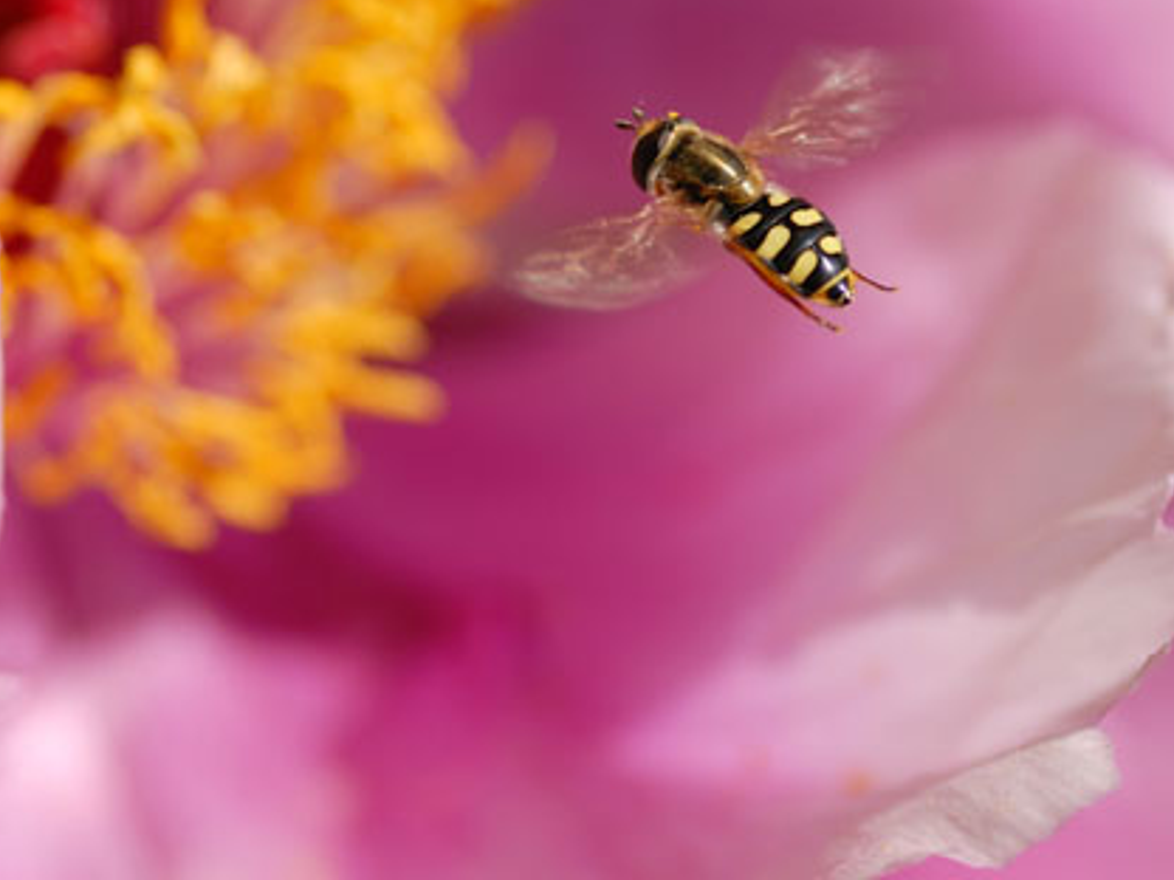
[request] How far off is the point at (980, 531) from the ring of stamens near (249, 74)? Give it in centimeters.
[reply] 4.3 centimeters
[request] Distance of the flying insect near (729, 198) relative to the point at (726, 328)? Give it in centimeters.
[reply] 3.8 centimeters
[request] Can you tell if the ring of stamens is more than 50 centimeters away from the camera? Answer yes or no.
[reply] no
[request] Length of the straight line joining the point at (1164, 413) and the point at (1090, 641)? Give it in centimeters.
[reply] 1.3 centimeters
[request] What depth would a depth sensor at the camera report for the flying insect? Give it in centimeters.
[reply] 20.6 centimeters
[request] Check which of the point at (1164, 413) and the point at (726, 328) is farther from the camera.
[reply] the point at (726, 328)
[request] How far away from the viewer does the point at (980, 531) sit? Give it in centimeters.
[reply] 21.4 centimeters
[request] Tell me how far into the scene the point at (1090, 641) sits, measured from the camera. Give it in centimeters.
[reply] 20.0 centimeters
